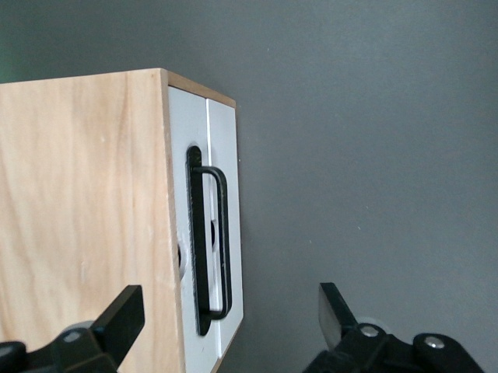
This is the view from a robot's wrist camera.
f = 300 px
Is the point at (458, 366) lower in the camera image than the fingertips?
yep
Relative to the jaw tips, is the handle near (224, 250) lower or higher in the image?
higher
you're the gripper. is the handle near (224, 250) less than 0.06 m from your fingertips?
nope
